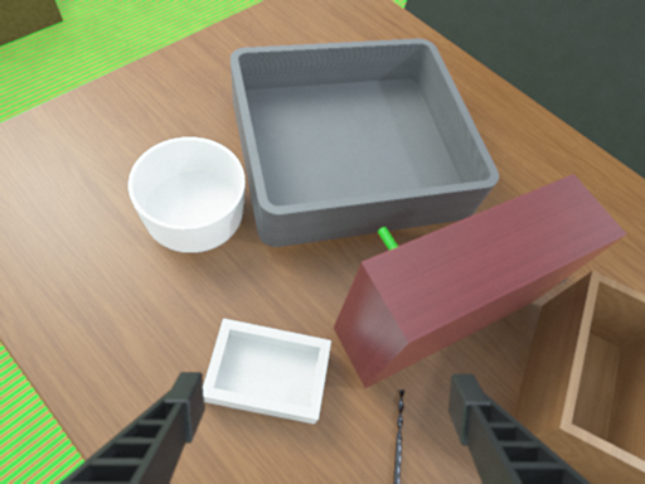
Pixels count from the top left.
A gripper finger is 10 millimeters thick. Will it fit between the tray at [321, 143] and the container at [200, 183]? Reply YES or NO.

NO

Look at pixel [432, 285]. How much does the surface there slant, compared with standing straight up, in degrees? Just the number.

90

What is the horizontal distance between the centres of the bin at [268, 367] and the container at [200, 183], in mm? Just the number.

163

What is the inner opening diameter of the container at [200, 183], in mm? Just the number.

87

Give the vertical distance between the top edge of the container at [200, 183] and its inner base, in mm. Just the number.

42

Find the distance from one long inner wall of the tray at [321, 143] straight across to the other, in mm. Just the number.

179

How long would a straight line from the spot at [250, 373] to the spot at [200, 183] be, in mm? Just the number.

184

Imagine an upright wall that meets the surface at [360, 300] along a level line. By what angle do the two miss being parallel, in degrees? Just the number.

0

